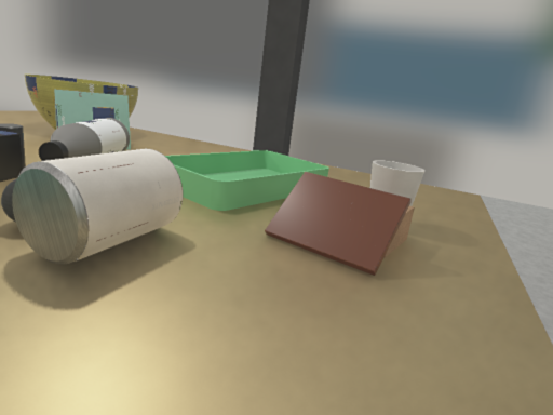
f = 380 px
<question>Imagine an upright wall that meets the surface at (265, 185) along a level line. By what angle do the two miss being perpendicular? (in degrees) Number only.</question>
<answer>90</answer>
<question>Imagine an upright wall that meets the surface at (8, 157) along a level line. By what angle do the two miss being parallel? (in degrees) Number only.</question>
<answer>0</answer>
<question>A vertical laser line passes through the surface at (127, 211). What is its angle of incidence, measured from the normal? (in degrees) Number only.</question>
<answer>86</answer>
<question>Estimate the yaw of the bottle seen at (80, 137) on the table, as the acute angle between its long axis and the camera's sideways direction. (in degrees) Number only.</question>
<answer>90</answer>
